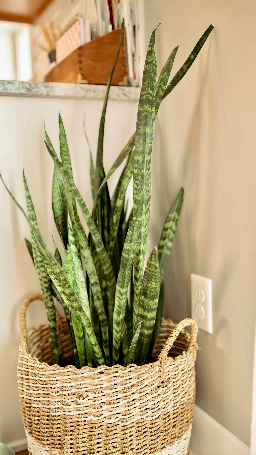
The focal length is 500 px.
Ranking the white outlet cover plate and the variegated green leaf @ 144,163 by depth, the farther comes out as the white outlet cover plate.
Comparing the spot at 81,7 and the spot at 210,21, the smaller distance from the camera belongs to the spot at 210,21.
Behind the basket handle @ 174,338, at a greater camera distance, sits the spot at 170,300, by 287mm.
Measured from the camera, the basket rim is 882mm away.
